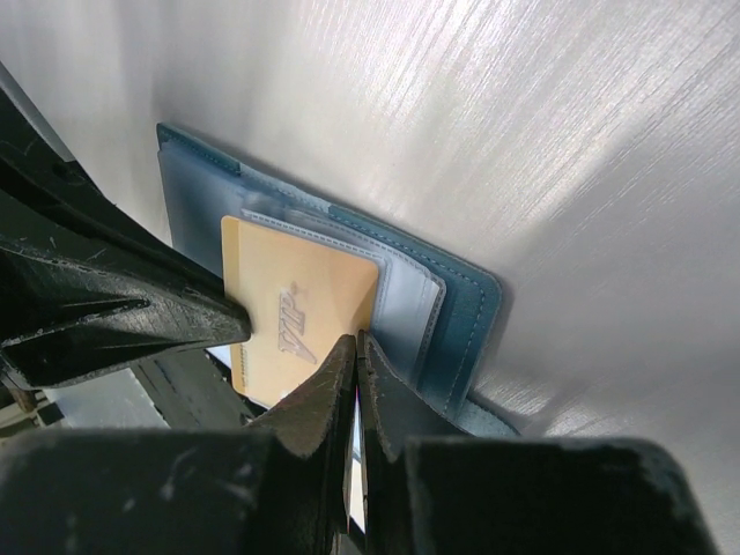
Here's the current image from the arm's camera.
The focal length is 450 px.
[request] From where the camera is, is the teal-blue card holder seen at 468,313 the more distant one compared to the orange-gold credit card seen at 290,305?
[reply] No.
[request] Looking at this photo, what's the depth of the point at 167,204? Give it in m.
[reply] It's 0.19 m away.
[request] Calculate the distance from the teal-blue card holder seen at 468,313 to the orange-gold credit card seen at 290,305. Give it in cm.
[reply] ~6 cm
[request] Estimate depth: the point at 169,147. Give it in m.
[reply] I'd say 0.17 m.
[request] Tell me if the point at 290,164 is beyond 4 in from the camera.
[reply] Yes.
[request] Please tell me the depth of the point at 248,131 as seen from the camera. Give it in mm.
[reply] It's 156 mm away.
